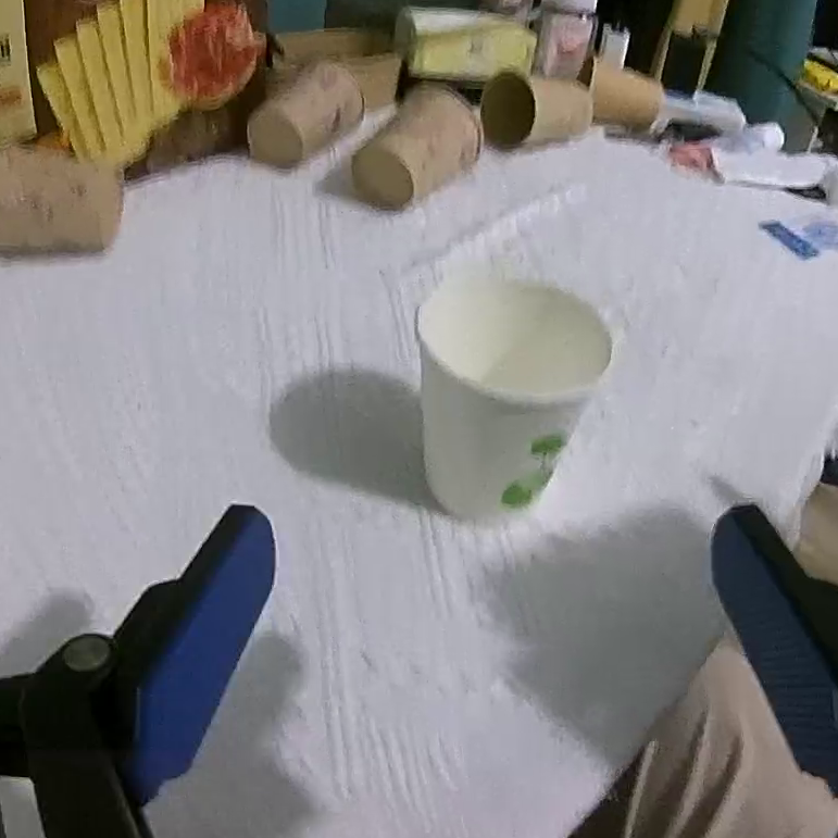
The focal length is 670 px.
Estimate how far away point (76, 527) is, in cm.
23.1
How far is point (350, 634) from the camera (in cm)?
22.4
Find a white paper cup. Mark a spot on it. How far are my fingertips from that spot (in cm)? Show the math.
Where the fingertips would meet: pixel (488, 509), depth ≈ 13.1 cm
White paper cup: pixel (512, 355), depth ≈ 27.5 cm
Forward = object depth - fingertip depth = 27.5 - 13.1 = 14.4 cm
Right of the fingertips ≈ 0.9 cm
Down from the fingertips ≈ -2.6 cm
Total distance = √(forward² + right² + down²) = √(14.4² + 0.9² + (-2.6)²) = 14.7 cm
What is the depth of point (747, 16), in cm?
108.1
